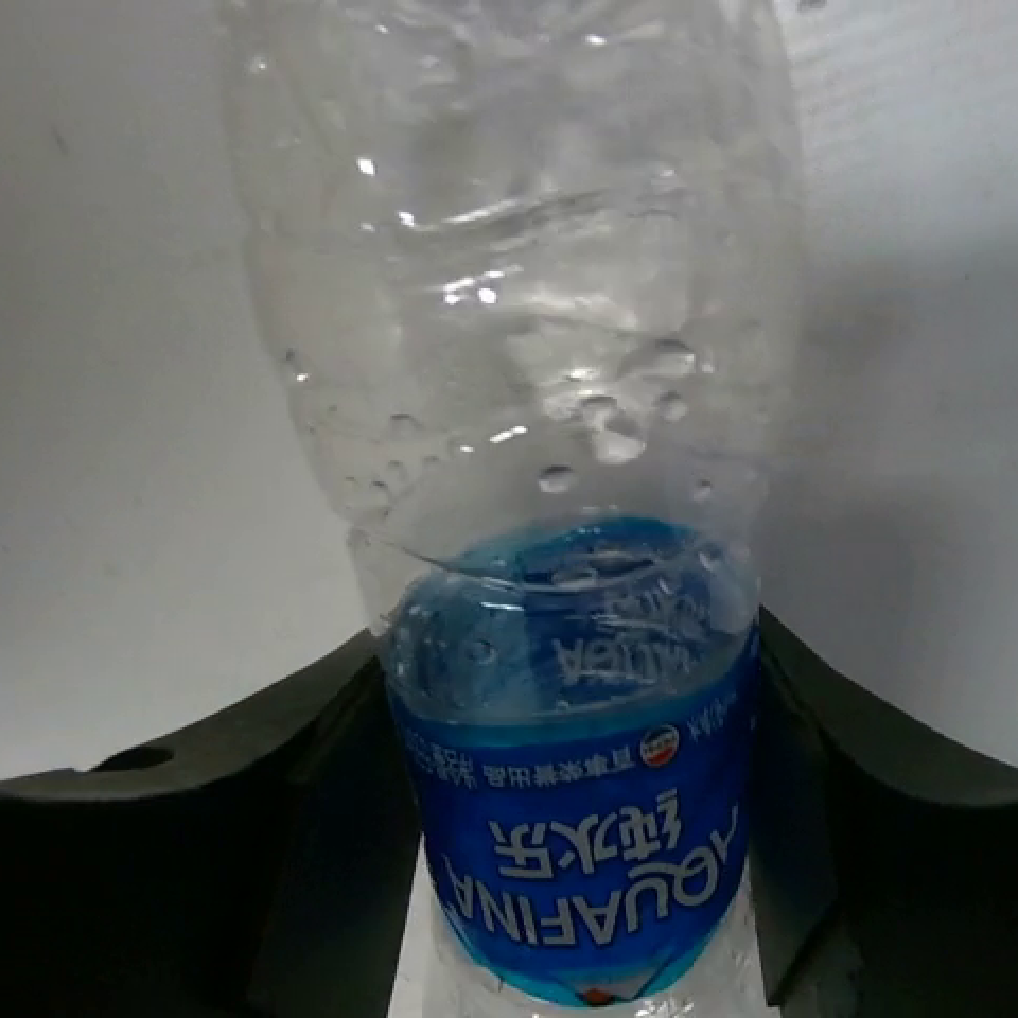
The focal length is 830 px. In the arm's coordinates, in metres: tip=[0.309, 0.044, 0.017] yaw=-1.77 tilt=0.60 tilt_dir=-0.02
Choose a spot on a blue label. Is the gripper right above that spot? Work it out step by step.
Blue label: pixel (586, 857)
Where the gripper would land: (591, 614)
Offset right in the image ≈ 0.009 m
Offset up in the image ≈ -0.007 m
Image right, in the arm's axes = (cos(yaw), sin(yaw)) = (cos(-1.77), sin(-1.77)) = (-0.198, -0.980)
Image up, in the arm's axes = (-sin(yaw), cos(yaw)) = (0.980, -0.198)
Move = offset right × image right + offset up × image up = 0.009 × (-0.198, -0.980) + (-0.007) × (0.980, -0.198) = (-0.009, -0.007) m
New position = tip + move = (0.309, 0.044) + (-0.009, -0.007) = (0.300, 0.037) m
Distance to move = √((-0.009)² + (-0.007)²) = 0.011 m
Lined up (within 0.02 m)? 0.011 < 0.02, so yes
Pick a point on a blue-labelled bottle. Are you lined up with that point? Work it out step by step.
Blue-labelled bottle: pixel (524, 213)
Where the gripper would land: (591, 614)
Offset right in the image ≈ -0.009 m
Offset up in the image ≈ 0.068 m
Image right, in the arm's axes = (cos(yaw), sin(yaw)) = (cos(-1.77), sin(-1.77)) = (-0.198, -0.980)
Image up, in the arm's axes = (-sin(yaw), cos(yaw)) = (0.980, -0.198)
Move = offset right × image right + offset up × image up = -0.009 × (-0.198, -0.980) + 0.068 × (0.980, -0.198) = (0.068, -0.005) m
New position = tip + move = (0.309, 0.044) + (0.068, -0.005) = (0.377, 0.039) m
Distance to move = √(0.068² + (-0.005)²) = 0.068 m
Lined up (within 0.02 m)? 0.068 ≥ 0.02, so no
